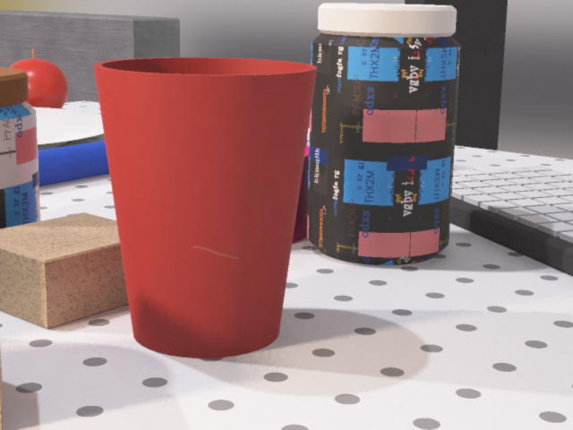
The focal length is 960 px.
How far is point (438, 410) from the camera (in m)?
0.330
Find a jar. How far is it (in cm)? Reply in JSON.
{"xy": [382, 132], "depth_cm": 48.1}
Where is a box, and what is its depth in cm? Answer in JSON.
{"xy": [61, 270], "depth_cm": 40.0}
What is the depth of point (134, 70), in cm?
40.1
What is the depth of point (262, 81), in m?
0.342
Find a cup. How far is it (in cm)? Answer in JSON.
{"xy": [205, 194], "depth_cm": 35.0}
